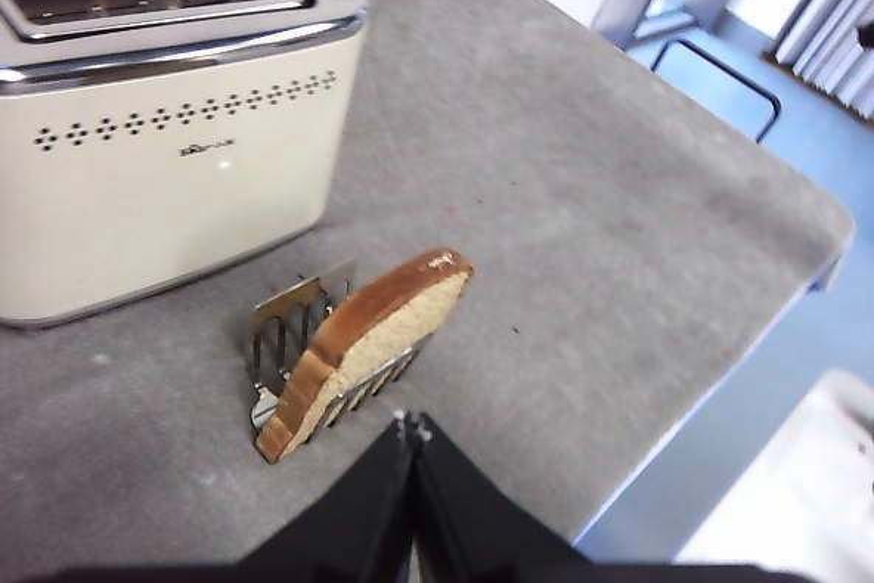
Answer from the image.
Measured from the fingertips in the gripper frame, the toaster at (123, 152) lies 14 centimetres to the left, 2 centimetres up and 22 centimetres forward.
Aligning the TCP with the bread at (368, 341) requires a shift to the left.
The gap between the jaw tips and the rack at (291, 332) is about 32 centimetres.
The forward offset of the bread at (368, 341) from the gripper's fingertips along the tool axis is 18 centimetres.
